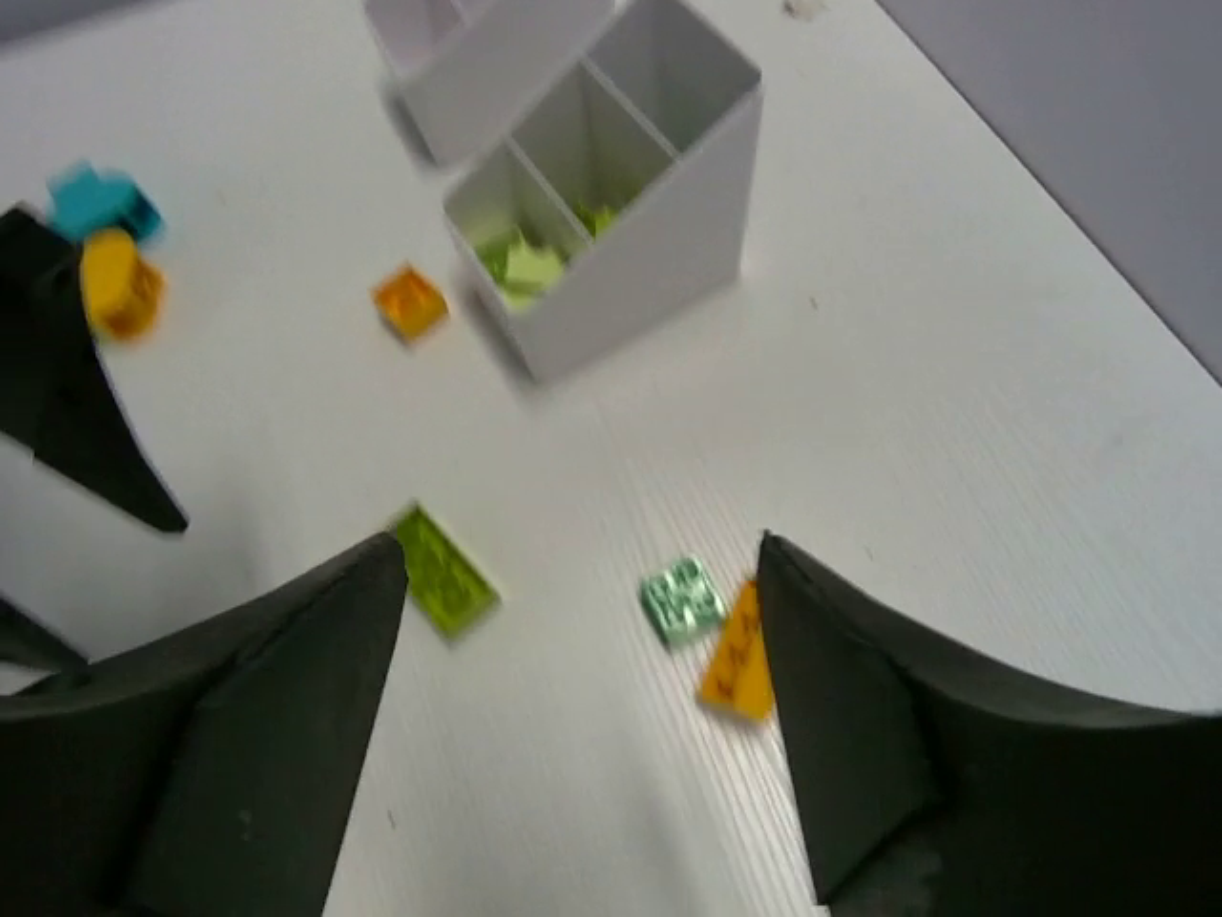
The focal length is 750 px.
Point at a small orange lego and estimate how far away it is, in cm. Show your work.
Location: (409, 300)
Endpoints: (390, 279), (430, 327)
Size in the image = sqrt((430 - 390)^2 + (327 - 279)^2) = 62 px
Actual size: about 3.9 cm
Distance = focal length * actual size / size in the image = 750 * 3.9 / 62 = 47.2 cm
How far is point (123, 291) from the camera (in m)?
0.452
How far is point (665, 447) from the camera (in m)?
0.407
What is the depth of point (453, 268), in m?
0.473
